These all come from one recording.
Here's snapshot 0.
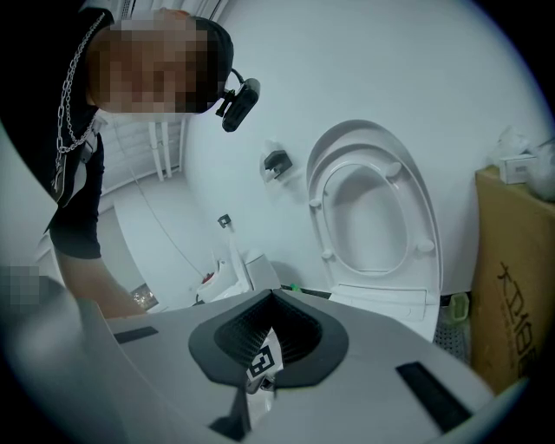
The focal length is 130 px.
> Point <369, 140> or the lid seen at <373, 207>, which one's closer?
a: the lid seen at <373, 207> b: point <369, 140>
b
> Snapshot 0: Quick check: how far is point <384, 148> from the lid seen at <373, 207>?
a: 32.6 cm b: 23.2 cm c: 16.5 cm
c
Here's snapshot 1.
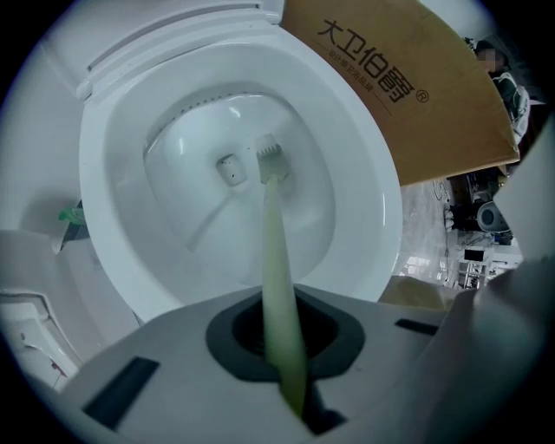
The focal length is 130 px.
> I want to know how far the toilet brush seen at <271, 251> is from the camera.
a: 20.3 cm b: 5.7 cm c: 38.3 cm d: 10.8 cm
d
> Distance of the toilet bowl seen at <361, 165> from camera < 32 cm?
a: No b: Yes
b
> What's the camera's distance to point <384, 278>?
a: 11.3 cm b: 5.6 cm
a
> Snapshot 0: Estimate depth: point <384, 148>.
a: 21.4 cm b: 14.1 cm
a
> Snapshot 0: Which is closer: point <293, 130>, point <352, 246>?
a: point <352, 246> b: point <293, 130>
a
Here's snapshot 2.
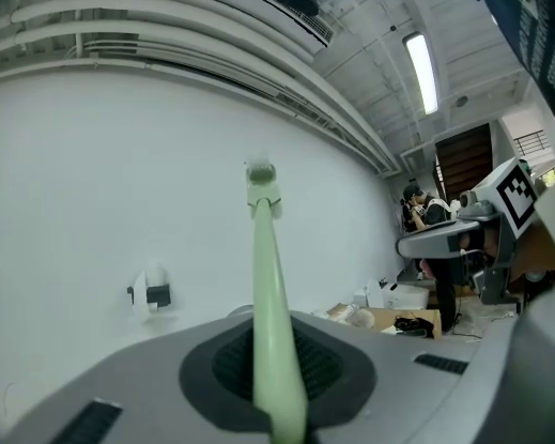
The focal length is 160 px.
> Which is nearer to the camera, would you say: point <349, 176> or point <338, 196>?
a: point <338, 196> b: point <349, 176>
a
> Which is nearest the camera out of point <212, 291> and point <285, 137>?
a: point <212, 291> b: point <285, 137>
a
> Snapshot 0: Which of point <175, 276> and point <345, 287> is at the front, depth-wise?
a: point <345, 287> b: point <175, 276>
a
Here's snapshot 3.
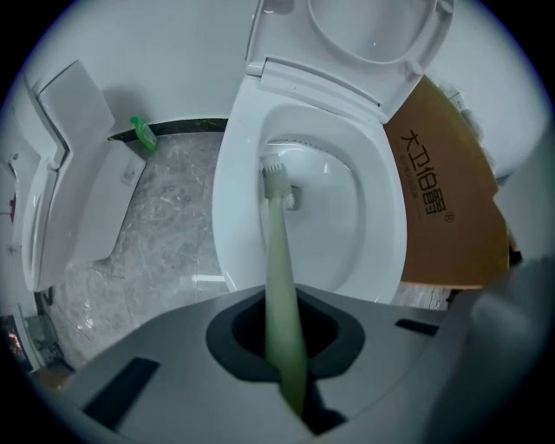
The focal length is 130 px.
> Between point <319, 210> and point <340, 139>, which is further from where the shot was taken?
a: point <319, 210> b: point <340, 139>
a
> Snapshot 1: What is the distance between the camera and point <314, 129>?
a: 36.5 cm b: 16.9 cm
b
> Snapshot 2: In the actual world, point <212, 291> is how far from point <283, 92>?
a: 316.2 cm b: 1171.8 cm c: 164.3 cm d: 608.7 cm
c
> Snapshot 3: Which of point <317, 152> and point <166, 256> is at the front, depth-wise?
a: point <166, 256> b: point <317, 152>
b
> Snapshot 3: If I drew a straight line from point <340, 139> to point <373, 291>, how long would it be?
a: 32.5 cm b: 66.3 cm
a
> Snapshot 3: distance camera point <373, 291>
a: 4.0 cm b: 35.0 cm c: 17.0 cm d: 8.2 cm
c
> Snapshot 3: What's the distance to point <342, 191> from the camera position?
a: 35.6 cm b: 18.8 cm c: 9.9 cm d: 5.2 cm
a
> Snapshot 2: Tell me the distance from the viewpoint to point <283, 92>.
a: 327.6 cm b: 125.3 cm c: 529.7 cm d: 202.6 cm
b
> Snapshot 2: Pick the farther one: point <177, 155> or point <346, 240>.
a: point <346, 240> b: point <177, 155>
a
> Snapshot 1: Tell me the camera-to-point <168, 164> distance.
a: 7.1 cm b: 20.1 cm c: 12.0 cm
b
